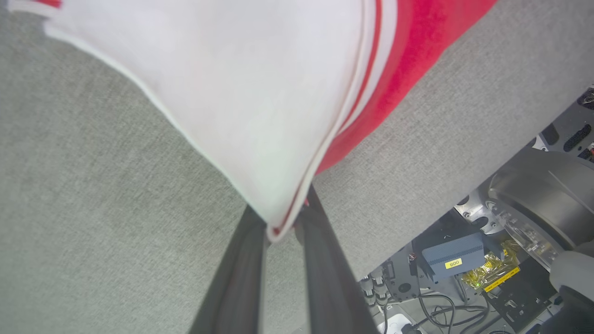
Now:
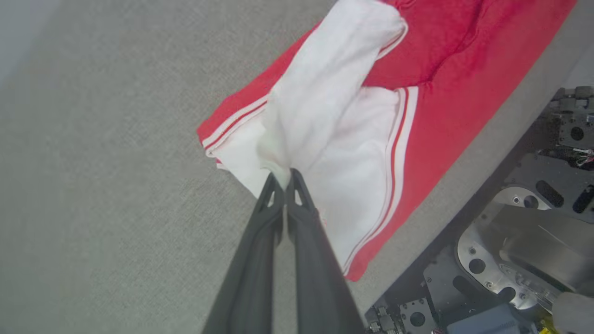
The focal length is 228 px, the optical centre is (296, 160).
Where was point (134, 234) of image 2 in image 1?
[55, 214]
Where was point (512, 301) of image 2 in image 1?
[482, 228]
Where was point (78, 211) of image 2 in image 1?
out of view
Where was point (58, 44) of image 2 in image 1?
out of view
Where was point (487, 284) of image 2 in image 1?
[465, 214]
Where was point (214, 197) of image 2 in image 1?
[176, 163]
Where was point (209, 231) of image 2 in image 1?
[175, 211]
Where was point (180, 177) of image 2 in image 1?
[108, 128]
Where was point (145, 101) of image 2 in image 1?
out of view
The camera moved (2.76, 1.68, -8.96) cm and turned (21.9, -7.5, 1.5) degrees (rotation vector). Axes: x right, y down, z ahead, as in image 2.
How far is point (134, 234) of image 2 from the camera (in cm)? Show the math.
In image 1: (55, 214)
Lens distortion: too large to triangulate
Depth by eye ≈ 22.1 cm
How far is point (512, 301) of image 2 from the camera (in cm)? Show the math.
In image 1: (482, 228)
Lens distortion: too large to triangulate
Depth by eye ≈ 40.6 cm
